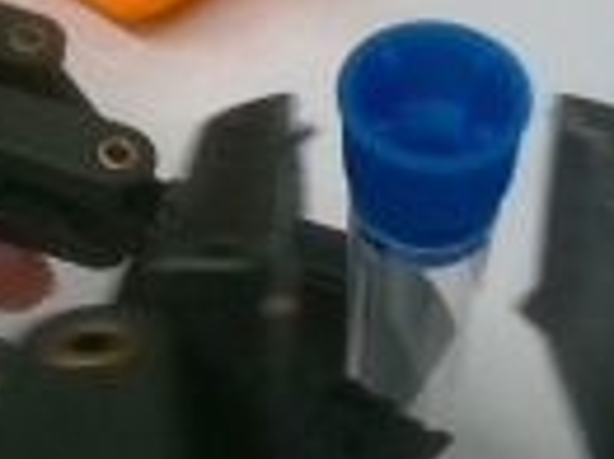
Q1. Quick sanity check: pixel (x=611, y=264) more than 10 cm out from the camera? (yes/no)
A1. no

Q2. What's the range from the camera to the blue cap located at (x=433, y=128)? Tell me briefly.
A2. Depth: 9.2 cm.

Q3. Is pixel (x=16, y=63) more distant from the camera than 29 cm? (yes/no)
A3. no

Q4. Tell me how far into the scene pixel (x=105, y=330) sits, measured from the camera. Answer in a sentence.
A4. Its depth is about 7.4 cm.

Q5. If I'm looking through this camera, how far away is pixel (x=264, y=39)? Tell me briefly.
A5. Close to 33.9 cm.

